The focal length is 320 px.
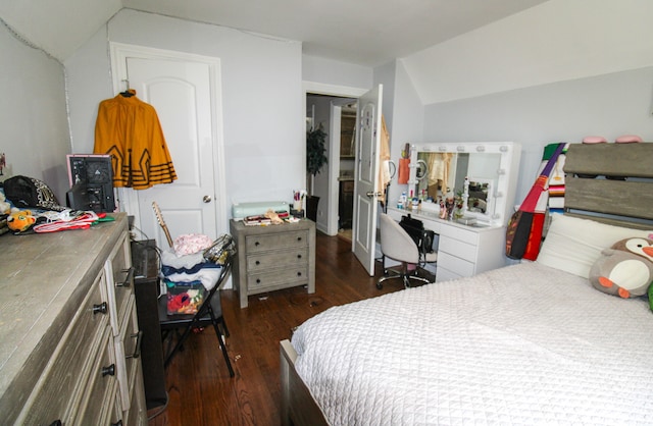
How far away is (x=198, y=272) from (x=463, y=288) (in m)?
1.58

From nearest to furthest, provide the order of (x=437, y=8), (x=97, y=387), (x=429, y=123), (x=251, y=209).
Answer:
1. (x=97, y=387)
2. (x=437, y=8)
3. (x=251, y=209)
4. (x=429, y=123)

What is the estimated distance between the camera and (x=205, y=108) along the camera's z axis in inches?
110

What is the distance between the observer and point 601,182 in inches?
86.7

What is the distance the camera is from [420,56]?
132 inches

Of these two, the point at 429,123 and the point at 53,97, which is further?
the point at 429,123

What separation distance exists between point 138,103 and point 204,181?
31.4 inches

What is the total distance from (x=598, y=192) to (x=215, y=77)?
3.13 m

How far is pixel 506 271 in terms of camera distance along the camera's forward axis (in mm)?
2068

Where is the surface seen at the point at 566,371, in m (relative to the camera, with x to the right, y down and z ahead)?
(0.84, 0.56, 1.10)

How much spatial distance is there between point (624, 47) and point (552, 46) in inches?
17.0

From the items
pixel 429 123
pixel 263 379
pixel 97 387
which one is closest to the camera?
pixel 97 387

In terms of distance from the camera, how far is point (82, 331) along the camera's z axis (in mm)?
720

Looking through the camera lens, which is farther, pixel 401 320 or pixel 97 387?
pixel 401 320

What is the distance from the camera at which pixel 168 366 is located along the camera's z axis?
203 cm

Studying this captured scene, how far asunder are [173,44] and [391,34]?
1.88 m

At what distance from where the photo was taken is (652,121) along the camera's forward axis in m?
2.06

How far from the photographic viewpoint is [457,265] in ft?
9.35

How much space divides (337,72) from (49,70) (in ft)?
8.81

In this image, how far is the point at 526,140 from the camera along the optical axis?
2.80 m

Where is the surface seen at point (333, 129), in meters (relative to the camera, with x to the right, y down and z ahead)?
(0.10, -1.25, 4.74)

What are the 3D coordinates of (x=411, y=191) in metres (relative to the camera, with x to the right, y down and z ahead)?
(0.99, -0.25, 3.64)

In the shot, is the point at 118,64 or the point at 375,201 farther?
the point at 375,201
